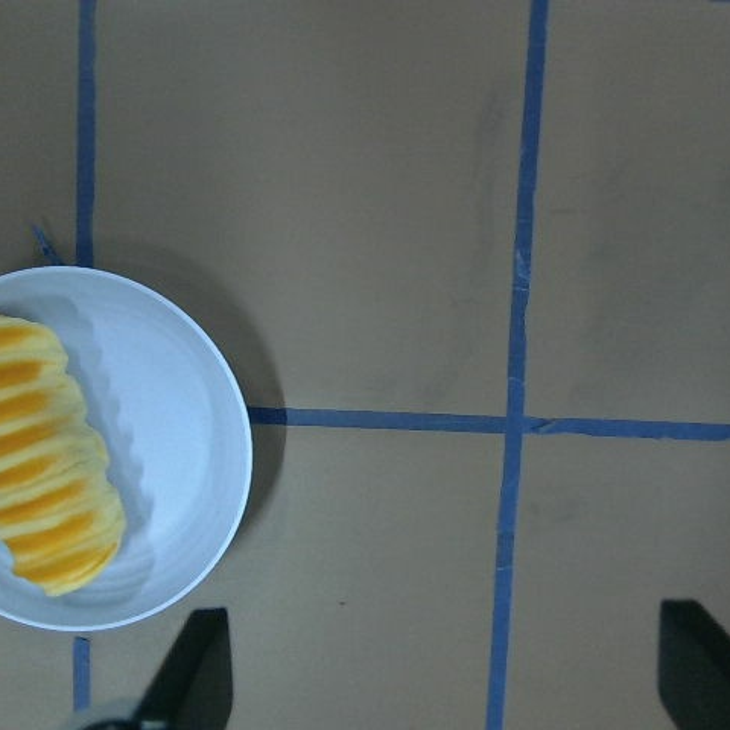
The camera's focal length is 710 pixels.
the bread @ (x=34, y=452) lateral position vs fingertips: Left 19.5cm.
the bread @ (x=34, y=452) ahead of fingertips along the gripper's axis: 20.4cm.
